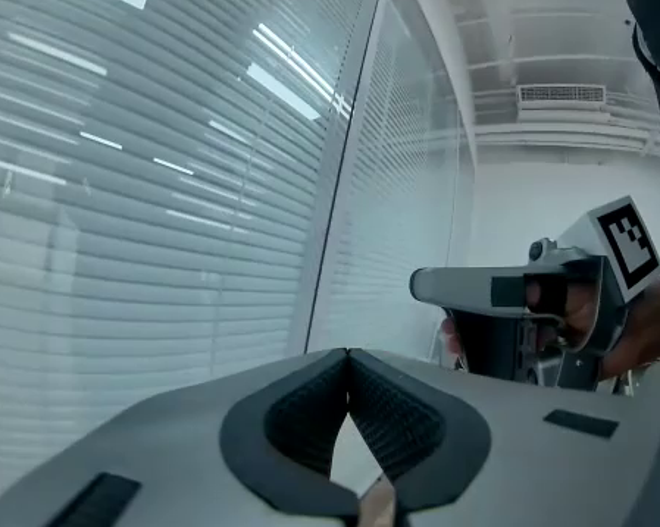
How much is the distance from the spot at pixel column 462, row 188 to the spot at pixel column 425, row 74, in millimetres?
892 mm.
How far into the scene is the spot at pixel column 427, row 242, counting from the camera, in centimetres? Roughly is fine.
84 cm.
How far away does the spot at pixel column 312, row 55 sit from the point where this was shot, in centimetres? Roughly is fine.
28 cm.
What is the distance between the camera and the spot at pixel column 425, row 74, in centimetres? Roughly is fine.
64 cm.
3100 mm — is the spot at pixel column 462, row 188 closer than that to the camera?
Yes.
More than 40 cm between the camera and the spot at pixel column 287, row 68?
No.
